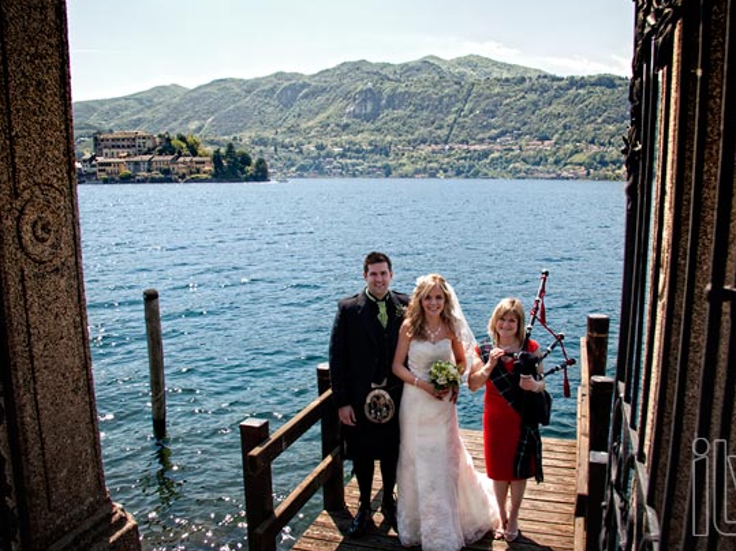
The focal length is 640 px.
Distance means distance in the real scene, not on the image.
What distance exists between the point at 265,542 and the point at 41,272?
2727mm

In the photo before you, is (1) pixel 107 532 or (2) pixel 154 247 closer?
(1) pixel 107 532

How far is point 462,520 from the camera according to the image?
540 centimetres

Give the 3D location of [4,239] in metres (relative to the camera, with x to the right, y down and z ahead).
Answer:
(-1.80, -0.18, 3.24)

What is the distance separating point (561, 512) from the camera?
20.1ft

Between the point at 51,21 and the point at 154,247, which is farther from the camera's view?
the point at 154,247

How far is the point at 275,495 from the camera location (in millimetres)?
10835

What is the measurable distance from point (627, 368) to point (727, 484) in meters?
1.38

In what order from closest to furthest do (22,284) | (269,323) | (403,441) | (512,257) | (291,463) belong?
(22,284) < (403,441) < (291,463) < (269,323) < (512,257)

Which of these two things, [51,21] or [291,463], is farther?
[291,463]

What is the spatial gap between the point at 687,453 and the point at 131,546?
131 inches

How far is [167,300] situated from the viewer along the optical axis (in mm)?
29604

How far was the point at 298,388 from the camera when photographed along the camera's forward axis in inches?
668

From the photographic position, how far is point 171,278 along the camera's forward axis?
3571 centimetres

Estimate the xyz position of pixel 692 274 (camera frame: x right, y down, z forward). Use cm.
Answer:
(104, 0, 204)

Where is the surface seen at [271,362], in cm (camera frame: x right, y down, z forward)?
(-293, 262, 1953)

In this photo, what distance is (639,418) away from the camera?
2.75m

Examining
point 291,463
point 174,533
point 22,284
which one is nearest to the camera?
point 22,284

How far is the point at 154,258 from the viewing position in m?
44.1

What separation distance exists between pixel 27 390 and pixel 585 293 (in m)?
29.4

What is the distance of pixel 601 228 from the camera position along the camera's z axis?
2500 inches

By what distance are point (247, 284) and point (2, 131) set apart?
3125 centimetres

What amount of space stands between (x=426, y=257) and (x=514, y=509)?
1517 inches
